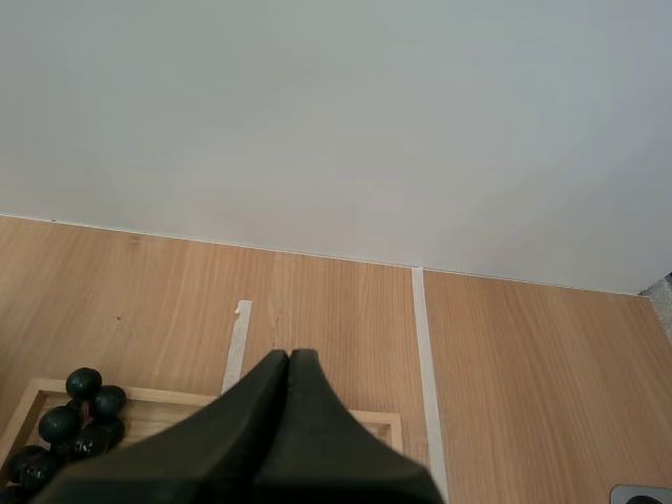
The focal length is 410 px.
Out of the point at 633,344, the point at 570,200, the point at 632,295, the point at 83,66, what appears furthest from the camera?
the point at 632,295

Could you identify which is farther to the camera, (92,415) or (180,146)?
(180,146)

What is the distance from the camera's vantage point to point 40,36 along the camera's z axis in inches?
9.30

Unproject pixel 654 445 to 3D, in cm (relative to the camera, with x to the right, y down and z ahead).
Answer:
(27.4, 16.4, 35.0)

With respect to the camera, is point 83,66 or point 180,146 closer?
point 83,66

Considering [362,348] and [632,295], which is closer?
[362,348]

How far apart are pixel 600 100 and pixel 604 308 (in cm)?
25.8

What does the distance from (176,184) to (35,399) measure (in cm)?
18.2

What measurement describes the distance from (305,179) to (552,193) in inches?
7.91

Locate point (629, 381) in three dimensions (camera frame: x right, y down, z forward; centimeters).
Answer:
(27.6, 11.9, 38.2)

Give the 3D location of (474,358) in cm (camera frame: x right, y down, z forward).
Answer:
(12.3, 9.3, 36.9)

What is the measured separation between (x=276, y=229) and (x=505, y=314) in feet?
0.786

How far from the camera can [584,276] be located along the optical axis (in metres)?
0.423

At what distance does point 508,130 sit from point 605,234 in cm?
16.7

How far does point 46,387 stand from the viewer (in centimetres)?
27.4

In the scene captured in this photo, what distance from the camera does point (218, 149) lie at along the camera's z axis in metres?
0.303

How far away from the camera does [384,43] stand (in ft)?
0.766

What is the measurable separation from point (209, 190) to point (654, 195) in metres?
0.365

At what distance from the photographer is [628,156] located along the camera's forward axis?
295mm

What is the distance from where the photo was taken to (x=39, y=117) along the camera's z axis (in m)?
0.283

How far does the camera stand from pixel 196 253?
38.5 centimetres

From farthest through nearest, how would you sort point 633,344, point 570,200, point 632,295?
point 632,295 > point 633,344 > point 570,200

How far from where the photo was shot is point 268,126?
11.18 inches
